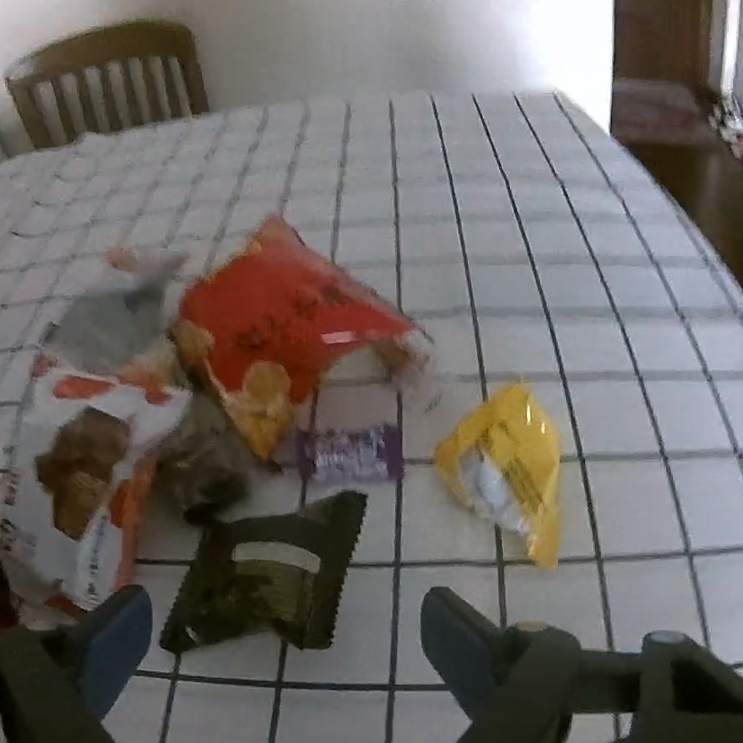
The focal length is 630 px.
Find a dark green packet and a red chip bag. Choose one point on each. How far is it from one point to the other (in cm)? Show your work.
Dark green packet: at (266, 571), depth ≈ 18.7 cm
Red chip bag: at (261, 327), depth ≈ 23.7 cm
Gap in the image plane ≈ 8.3 cm
Depth gap = 23.7 - 18.7 = 5.0 cm
Total distance = √(gap in the image plane² + depth gap²) = √(8.3² + 5.0²) = 9.7 cm
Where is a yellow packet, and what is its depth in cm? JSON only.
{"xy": [501, 460], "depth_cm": 20.7}
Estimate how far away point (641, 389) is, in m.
0.25
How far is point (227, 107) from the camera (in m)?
1.12
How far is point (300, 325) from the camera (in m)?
0.23
